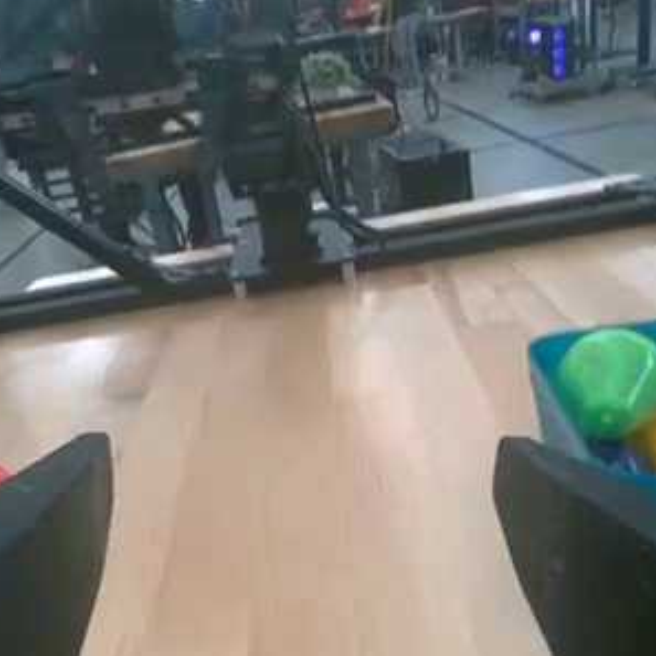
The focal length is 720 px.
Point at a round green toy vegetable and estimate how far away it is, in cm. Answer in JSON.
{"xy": [617, 372], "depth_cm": 32.0}
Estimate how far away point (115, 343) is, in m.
0.665
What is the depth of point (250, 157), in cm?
48.6
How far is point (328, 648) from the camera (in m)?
0.298
